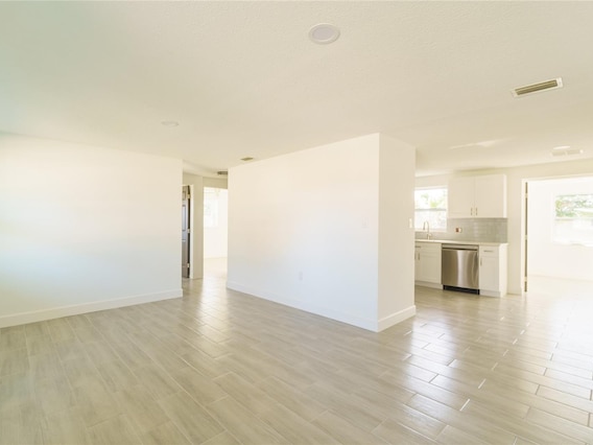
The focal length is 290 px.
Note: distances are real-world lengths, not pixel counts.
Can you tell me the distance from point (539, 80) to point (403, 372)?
8.51ft

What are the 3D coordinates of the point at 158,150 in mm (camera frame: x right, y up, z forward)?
(-2196, 1136, 4632)

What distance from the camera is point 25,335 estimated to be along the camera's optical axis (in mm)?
3393

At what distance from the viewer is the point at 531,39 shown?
5.70ft

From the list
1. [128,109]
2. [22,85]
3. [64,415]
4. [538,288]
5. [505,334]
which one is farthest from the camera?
[538,288]

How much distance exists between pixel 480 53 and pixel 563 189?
25.7 feet

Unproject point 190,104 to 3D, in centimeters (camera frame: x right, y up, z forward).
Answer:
(-100, 111, 277)

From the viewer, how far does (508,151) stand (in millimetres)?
4481

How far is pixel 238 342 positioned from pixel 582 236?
8615 mm

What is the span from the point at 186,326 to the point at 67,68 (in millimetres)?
2932

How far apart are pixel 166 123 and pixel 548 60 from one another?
344 centimetres

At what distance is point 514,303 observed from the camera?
498cm

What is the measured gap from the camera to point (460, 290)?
19.2ft

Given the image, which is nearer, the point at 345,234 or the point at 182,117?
the point at 182,117

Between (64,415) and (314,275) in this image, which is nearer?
(64,415)

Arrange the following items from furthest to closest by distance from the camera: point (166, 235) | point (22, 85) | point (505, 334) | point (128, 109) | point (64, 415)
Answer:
point (166, 235) → point (505, 334) → point (128, 109) → point (22, 85) → point (64, 415)

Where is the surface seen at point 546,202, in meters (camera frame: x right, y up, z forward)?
(6.54, 0.53, 7.70)

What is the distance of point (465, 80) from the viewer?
225cm

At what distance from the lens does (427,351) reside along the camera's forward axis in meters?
3.04

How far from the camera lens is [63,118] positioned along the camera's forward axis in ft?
10.4

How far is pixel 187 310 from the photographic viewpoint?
440cm

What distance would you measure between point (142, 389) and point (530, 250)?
9.35 metres

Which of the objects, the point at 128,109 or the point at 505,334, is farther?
the point at 505,334
